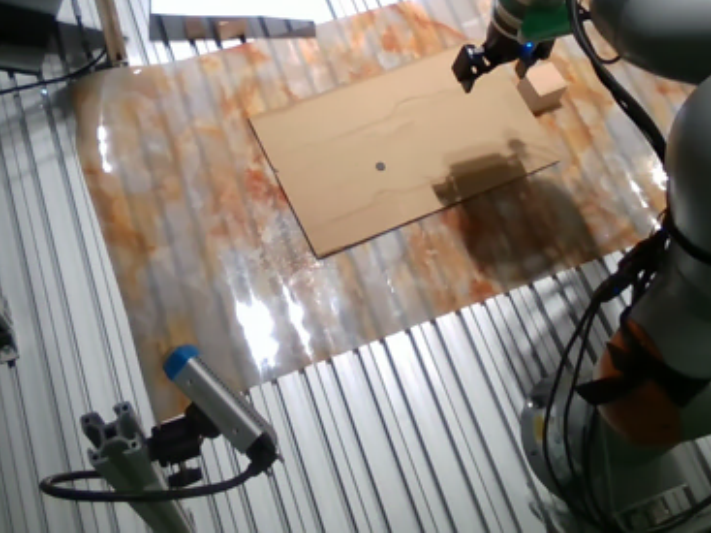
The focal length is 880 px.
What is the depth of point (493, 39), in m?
1.23
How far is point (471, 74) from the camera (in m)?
1.29
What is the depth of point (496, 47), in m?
1.23
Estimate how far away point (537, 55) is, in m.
1.31
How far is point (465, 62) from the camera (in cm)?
125.3
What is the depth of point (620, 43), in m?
0.89
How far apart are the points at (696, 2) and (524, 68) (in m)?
0.52
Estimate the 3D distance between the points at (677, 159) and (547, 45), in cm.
54.9
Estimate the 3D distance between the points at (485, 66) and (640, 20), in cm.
43.2
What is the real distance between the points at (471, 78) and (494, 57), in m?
0.05
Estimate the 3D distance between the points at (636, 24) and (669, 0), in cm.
3.7
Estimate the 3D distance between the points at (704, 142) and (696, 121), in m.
0.02
